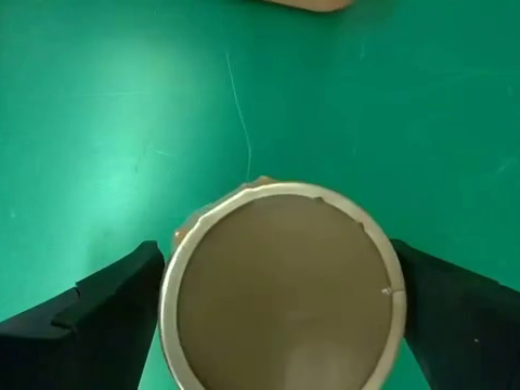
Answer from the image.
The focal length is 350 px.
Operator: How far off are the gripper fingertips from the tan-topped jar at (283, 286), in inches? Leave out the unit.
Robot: 0.8
